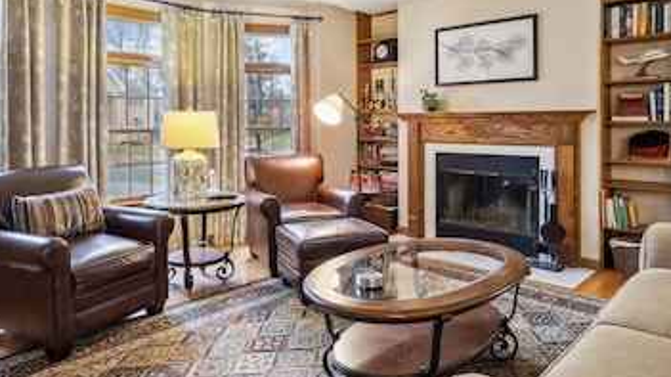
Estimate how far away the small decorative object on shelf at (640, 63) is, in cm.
382.0
